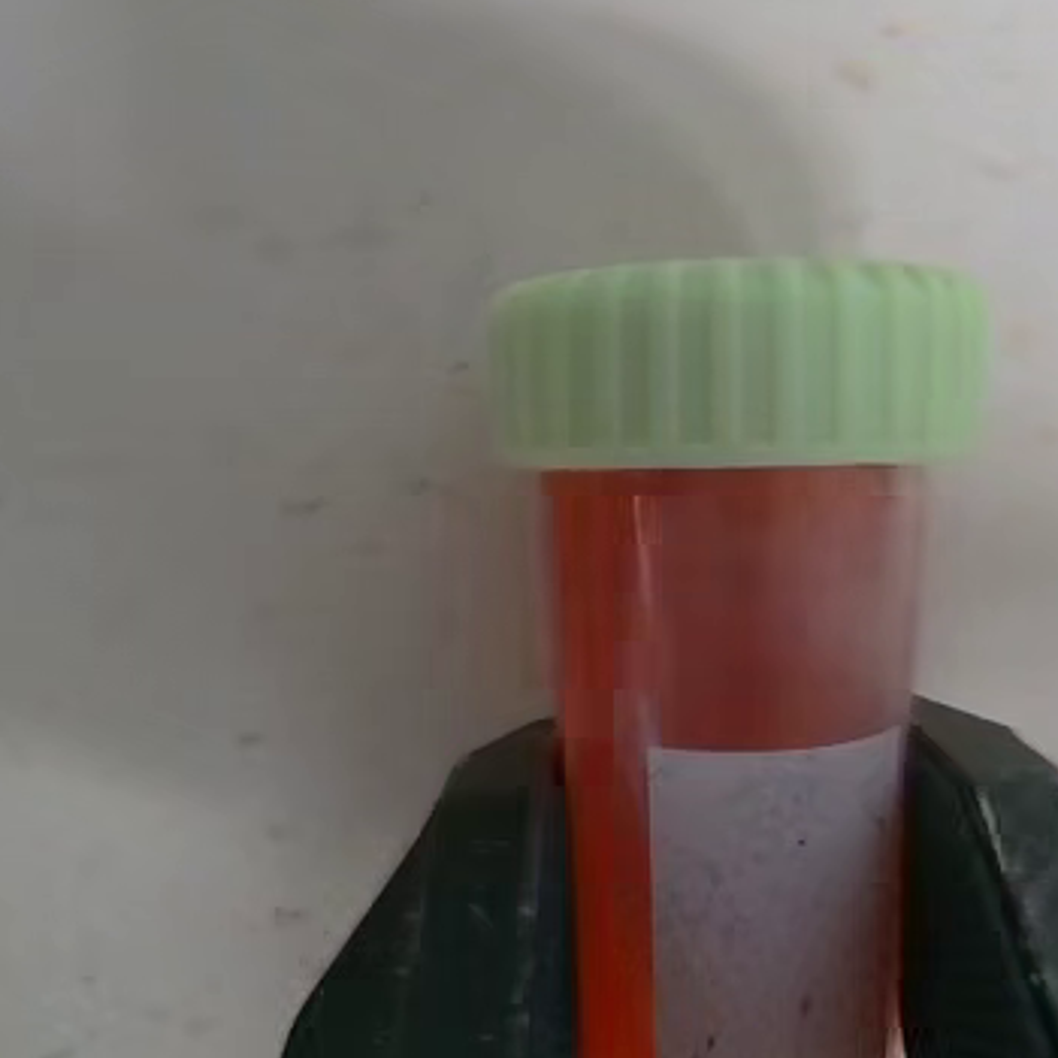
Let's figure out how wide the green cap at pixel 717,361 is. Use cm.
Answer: 1.2 cm
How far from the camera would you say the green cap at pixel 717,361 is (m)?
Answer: 0.071 m
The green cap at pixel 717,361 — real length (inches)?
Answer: 1.3 in
